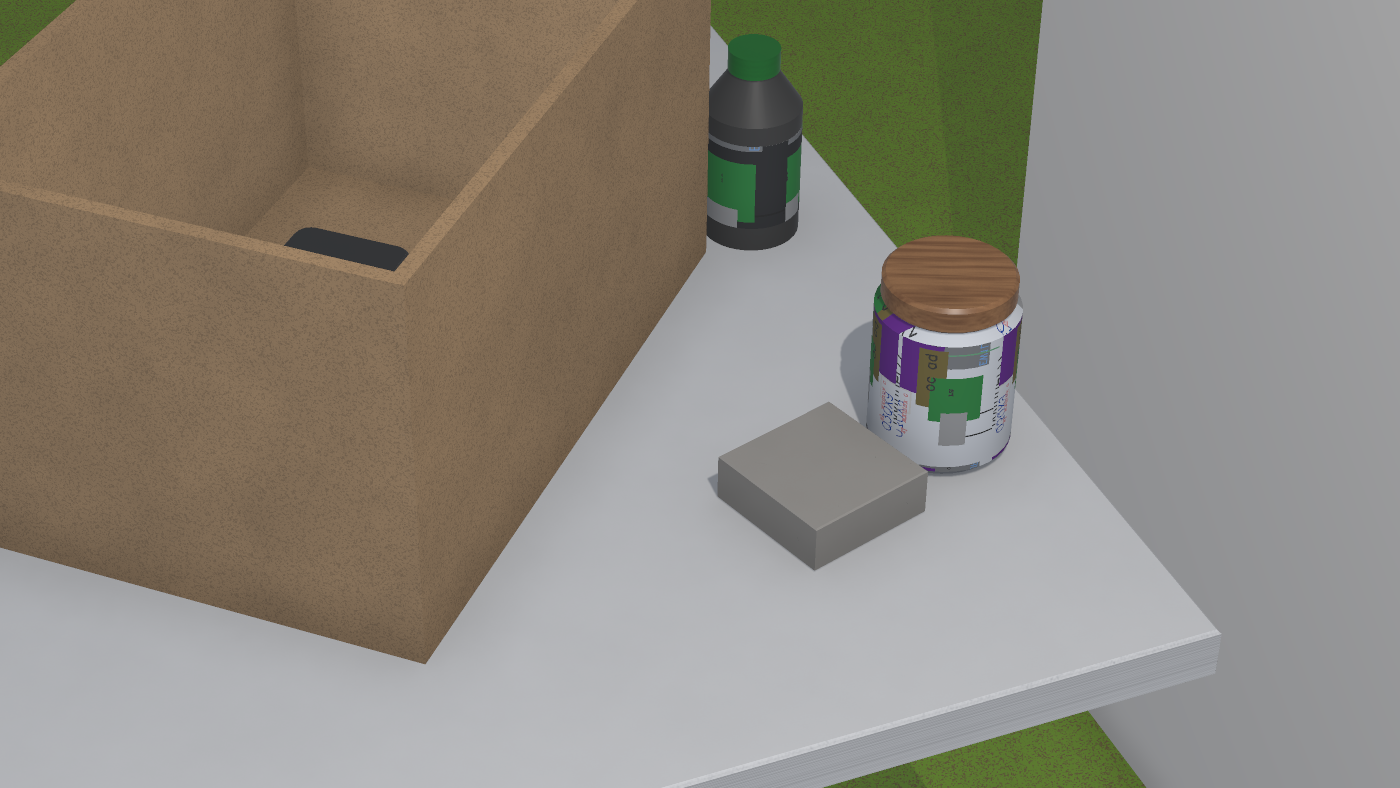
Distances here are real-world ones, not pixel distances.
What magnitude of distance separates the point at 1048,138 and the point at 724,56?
1.170 feet

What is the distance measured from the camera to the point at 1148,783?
7.159 feet

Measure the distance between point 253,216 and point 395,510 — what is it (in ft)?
1.297

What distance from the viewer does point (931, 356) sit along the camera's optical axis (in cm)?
144.2

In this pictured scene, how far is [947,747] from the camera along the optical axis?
4.481 feet

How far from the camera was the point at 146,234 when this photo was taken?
127.6cm

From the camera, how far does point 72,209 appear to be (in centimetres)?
128.4

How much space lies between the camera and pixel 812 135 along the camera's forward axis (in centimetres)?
293.7

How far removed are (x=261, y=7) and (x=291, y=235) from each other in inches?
5.29

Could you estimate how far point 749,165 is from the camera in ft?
5.322

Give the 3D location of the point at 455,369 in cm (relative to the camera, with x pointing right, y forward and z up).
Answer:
(-11.3, 131.9, 1.1)

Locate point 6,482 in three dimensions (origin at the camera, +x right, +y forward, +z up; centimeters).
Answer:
(-34.0, 140.5, -4.3)

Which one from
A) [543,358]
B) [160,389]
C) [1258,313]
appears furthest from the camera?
[1258,313]

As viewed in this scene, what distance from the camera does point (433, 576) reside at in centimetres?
135.3

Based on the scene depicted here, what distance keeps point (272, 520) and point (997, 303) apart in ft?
1.232

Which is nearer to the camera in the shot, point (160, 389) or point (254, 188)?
point (160, 389)

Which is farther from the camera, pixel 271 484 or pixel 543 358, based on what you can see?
pixel 543 358
